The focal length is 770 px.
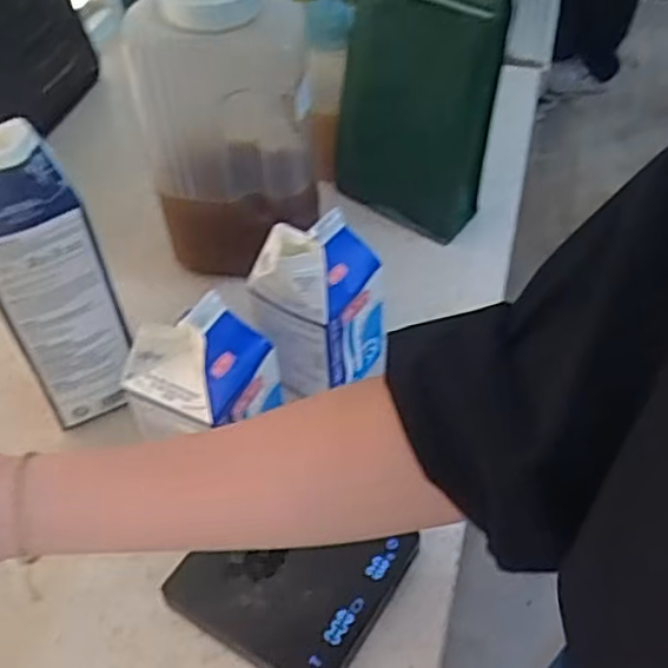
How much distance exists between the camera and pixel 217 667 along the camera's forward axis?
474 mm

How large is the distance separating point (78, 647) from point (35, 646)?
2.6 centimetres

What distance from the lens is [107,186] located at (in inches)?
30.80

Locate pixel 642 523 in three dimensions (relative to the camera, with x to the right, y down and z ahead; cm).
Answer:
(11.6, 7.1, 28.4)

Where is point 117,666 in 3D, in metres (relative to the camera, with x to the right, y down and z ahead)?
(-0.131, 0.202, 0.477)

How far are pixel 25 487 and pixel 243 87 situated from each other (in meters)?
0.319

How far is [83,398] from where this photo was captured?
0.570 metres

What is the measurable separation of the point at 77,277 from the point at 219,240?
6.33 inches

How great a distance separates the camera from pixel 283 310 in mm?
532

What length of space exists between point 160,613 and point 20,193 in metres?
0.267

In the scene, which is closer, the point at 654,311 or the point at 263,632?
the point at 654,311

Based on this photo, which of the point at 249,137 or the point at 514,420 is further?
the point at 249,137

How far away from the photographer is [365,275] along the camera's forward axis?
54.7 centimetres

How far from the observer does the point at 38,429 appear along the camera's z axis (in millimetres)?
593

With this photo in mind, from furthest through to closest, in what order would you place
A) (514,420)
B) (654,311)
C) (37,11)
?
(37,11) > (514,420) > (654,311)

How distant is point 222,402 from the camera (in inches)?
18.85

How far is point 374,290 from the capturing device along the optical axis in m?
0.557

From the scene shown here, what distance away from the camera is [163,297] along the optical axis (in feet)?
2.275

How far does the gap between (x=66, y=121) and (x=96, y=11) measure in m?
0.132

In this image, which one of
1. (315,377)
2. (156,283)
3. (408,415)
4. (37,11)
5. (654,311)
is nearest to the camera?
(654,311)

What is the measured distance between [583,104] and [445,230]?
4.818 feet

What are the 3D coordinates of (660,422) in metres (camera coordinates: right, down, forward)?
(0.118, 0.032, 0.272)

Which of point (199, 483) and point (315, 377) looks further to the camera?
point (315, 377)
